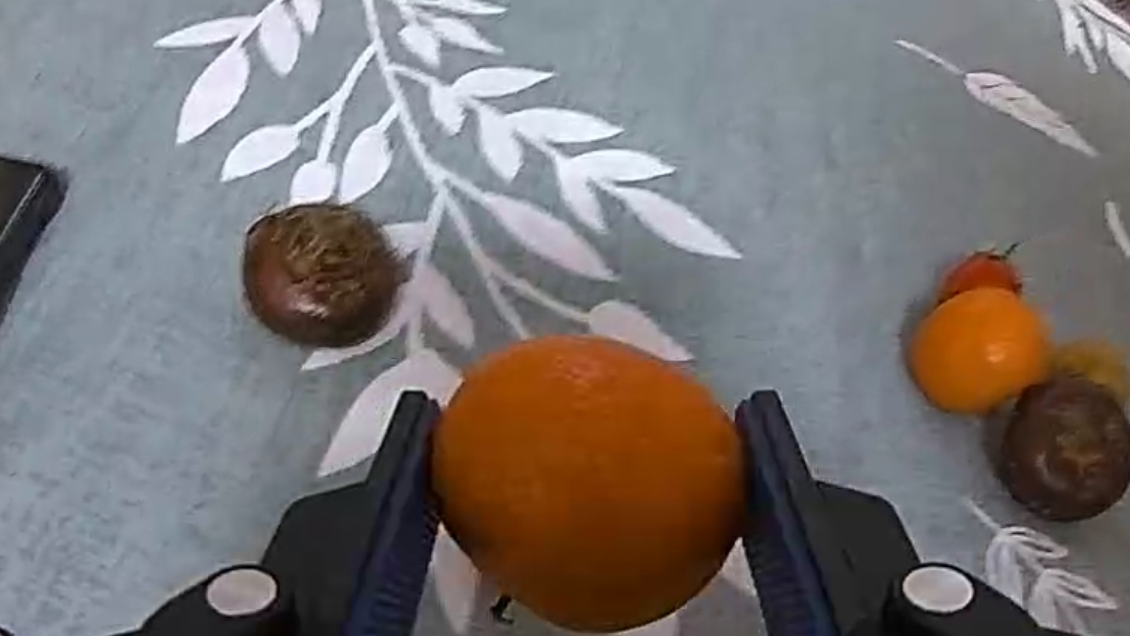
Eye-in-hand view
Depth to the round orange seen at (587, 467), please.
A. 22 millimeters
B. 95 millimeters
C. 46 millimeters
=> B.
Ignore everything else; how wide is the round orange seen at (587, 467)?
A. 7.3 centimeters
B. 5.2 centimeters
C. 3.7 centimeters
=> C.
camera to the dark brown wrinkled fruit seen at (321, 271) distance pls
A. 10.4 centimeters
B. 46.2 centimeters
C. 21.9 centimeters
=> C.
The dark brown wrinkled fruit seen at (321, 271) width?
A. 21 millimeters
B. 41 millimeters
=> B.
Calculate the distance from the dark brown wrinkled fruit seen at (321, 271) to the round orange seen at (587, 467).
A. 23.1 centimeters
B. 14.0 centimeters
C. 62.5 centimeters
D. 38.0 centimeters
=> B.
